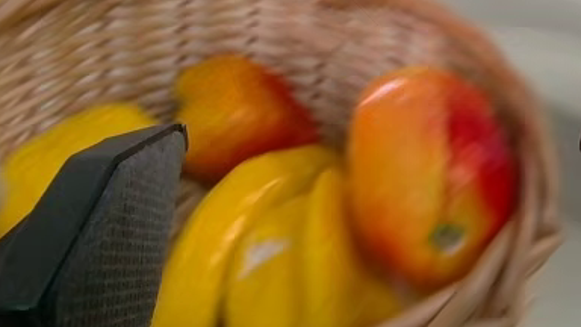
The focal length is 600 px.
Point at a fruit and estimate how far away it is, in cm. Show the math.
Pixel: (433, 174)
Opposite edges: (350, 184), (518, 173)
Apparent size = √((518 − 350)² + (184 − 173)²) = 168 px
Real size ≈ 5.1 cm
Depth = focal length × real size ÷ apparent size = 600 × 5.1 ÷ 168 = 18.2 cm
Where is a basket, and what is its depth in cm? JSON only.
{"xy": [97, 35], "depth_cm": 24.1}
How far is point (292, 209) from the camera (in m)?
0.207
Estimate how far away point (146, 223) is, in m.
0.085
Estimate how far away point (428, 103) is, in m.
0.182
